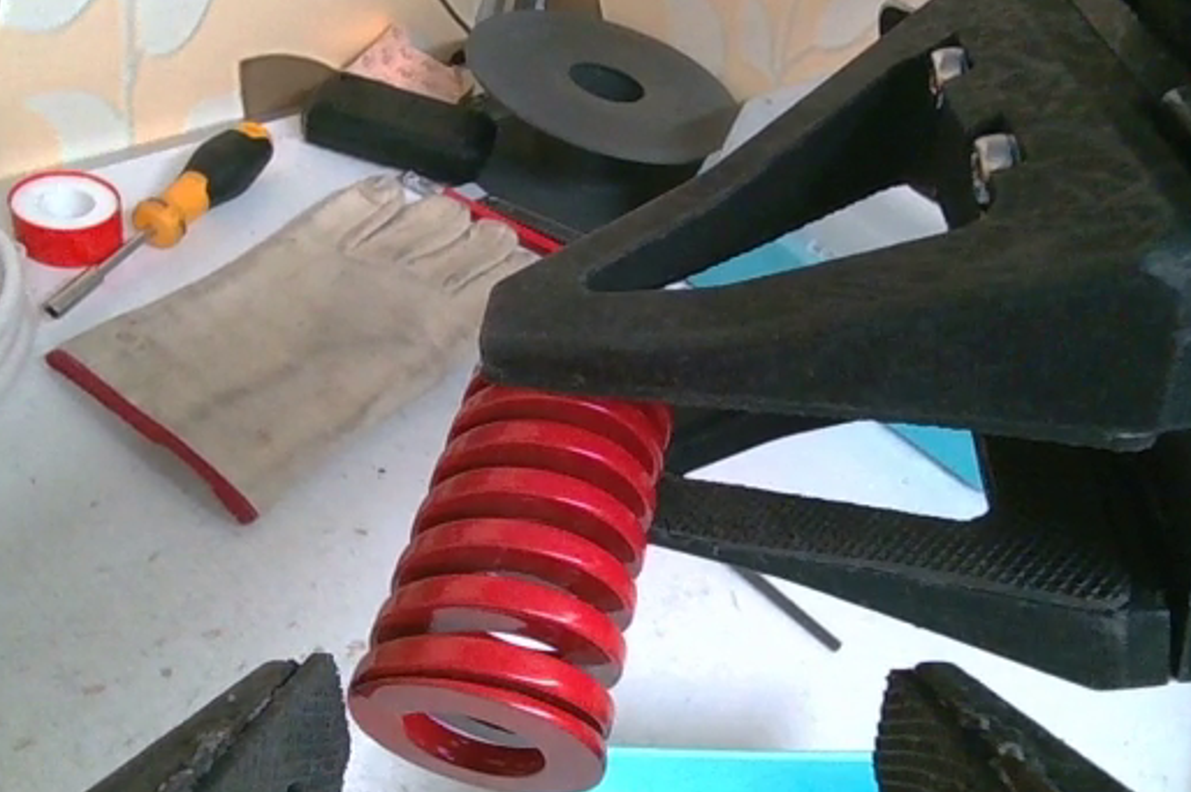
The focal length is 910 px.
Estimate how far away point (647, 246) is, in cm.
10.4
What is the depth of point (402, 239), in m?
0.513
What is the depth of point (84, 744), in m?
0.306
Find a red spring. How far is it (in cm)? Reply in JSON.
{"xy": [490, 670], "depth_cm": 9.1}
